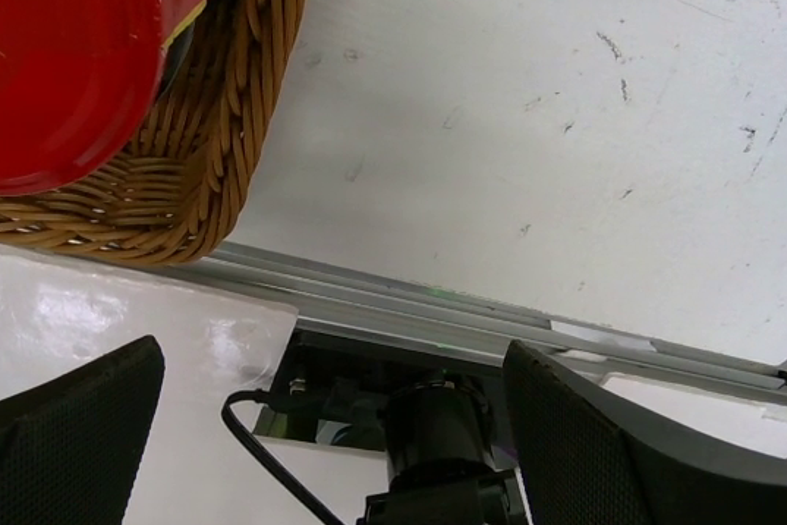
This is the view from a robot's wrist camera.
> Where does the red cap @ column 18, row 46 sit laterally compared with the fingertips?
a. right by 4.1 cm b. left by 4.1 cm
b
